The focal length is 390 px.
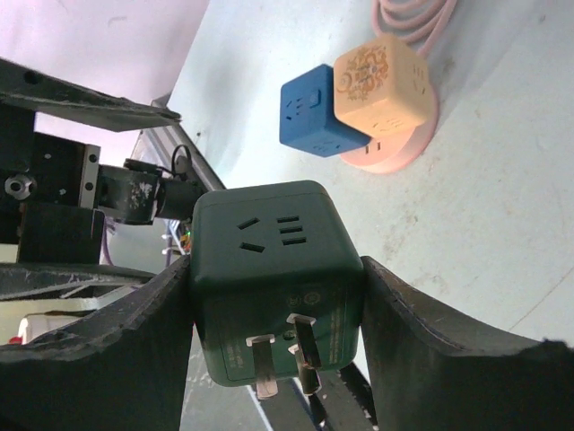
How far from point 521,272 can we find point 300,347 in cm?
22.6

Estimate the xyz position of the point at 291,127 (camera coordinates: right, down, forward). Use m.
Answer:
(0.003, -0.078, 0.345)

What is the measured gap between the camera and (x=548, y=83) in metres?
0.282

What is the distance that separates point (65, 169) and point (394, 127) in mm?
251

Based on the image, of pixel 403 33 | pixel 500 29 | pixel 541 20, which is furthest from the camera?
pixel 403 33

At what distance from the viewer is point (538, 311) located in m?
0.269

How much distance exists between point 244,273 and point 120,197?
1.447ft

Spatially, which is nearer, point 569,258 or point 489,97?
point 569,258

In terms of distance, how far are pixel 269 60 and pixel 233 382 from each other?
0.475 m

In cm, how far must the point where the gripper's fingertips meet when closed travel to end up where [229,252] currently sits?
2.9

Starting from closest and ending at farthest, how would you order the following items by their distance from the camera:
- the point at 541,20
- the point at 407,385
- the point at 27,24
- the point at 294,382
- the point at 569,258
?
the point at 407,385, the point at 569,258, the point at 541,20, the point at 294,382, the point at 27,24

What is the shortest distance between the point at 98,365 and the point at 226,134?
0.543 metres

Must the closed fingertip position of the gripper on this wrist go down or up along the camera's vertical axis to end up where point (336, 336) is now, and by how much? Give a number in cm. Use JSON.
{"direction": "down", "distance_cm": 2.3}

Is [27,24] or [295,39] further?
[27,24]

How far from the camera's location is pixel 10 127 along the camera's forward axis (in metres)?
0.221

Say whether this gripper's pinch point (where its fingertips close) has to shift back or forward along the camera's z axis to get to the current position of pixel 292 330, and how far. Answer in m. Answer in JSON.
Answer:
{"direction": "back", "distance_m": 0.021}

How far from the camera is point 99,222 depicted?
265 millimetres

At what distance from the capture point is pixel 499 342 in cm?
6.6

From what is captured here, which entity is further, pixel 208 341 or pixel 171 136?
pixel 171 136

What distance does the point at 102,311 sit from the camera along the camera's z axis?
3.53 inches

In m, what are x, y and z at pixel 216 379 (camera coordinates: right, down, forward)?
(-0.025, 0.059, 0.138)

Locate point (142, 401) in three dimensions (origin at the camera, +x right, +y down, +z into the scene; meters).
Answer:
(-0.033, 0.042, 0.085)

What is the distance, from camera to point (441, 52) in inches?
13.58

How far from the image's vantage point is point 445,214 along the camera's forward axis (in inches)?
12.80

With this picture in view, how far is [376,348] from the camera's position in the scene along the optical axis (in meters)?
0.116

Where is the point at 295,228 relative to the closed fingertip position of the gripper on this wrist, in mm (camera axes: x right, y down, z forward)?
(7, -14, -14)

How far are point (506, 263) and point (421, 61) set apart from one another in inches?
6.63
